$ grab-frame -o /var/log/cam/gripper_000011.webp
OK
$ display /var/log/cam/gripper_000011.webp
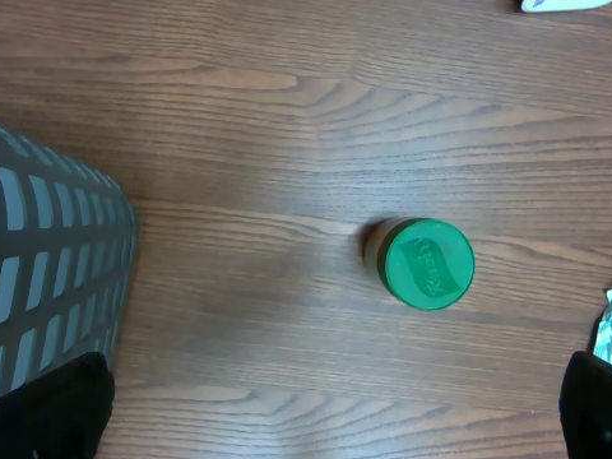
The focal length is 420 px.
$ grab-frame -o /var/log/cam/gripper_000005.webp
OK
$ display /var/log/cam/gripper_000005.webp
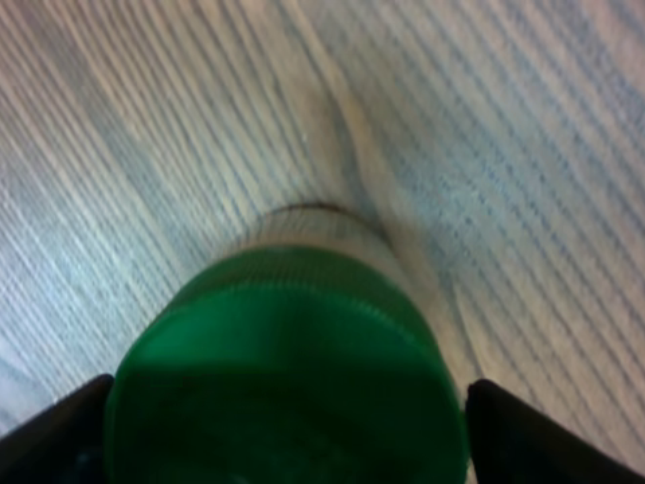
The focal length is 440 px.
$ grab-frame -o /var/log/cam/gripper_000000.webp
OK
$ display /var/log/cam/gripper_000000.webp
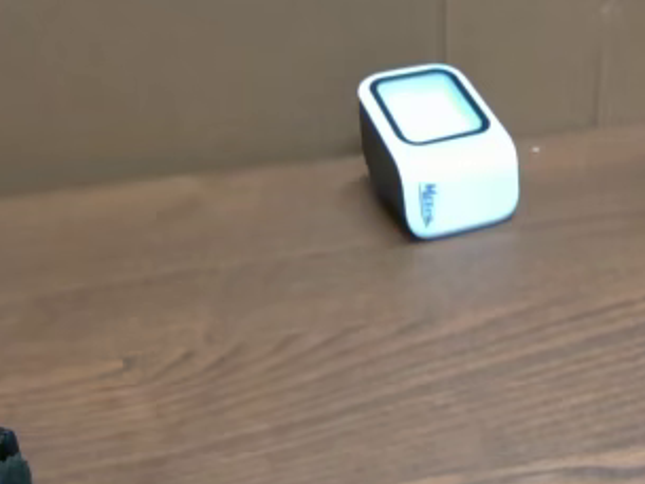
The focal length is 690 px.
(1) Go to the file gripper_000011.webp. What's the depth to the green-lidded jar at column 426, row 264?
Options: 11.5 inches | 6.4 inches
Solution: 11.5 inches
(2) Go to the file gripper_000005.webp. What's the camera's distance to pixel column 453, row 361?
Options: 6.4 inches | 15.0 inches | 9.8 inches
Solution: 6.4 inches
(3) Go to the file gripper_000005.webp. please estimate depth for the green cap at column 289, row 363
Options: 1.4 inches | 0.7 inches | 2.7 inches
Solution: 2.7 inches
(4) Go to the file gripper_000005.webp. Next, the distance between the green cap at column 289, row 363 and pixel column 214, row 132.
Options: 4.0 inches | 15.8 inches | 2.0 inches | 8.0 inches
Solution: 4.0 inches
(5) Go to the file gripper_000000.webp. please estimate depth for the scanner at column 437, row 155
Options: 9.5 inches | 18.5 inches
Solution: 18.5 inches
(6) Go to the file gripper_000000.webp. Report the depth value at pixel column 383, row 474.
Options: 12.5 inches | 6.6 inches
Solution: 12.5 inches
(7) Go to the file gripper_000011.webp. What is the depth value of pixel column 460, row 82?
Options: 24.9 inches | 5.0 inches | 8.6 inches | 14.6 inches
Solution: 14.6 inches
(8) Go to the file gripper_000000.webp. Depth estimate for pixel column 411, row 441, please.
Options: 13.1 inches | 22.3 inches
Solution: 13.1 inches
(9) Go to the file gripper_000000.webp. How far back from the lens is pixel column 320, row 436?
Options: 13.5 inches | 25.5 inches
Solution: 13.5 inches
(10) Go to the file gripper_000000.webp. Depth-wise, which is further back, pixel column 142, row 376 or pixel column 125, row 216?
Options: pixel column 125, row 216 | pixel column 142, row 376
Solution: pixel column 125, row 216
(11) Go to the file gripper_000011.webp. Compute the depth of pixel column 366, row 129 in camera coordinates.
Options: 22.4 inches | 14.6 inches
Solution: 14.6 inches
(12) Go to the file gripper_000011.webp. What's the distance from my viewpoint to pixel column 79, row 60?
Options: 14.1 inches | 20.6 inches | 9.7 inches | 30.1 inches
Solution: 14.1 inches
